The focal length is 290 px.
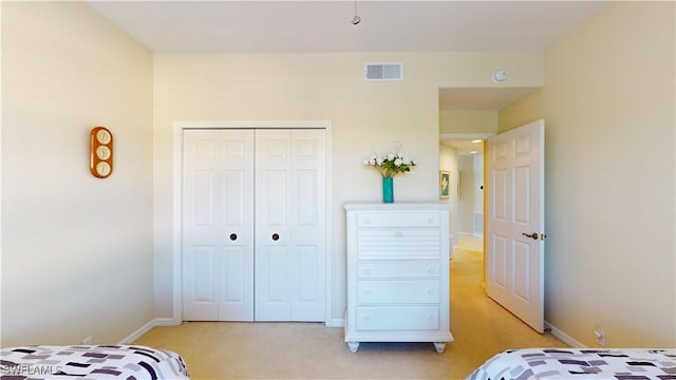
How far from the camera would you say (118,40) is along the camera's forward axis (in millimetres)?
2426

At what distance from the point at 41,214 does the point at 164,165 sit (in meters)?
1.14

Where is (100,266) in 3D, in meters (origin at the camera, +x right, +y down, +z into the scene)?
(-1.87, 0.60, 2.25)

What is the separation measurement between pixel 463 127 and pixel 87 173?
12.5 feet

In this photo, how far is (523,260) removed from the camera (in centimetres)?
284

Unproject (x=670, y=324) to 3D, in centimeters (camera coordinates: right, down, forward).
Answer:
(200, 81, 172)

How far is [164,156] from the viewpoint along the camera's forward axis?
2879 mm

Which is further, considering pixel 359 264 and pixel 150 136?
pixel 150 136

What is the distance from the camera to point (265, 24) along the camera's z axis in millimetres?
2357

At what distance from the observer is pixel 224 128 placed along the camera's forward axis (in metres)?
2.88

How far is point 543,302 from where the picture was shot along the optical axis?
266 cm

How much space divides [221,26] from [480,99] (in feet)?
8.86

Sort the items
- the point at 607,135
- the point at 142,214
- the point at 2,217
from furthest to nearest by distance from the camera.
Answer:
the point at 142,214, the point at 607,135, the point at 2,217

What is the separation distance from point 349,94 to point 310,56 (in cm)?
54

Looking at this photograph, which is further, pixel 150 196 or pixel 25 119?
pixel 150 196

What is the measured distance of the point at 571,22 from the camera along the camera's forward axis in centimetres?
231

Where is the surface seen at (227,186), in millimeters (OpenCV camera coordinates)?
(-1118, -37, 2891)

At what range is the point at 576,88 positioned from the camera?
241 cm

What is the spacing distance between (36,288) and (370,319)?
227cm

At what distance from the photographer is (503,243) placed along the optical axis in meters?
3.16

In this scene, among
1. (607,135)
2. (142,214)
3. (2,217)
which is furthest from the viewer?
(142,214)

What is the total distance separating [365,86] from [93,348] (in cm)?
270

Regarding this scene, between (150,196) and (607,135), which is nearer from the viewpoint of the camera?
(607,135)
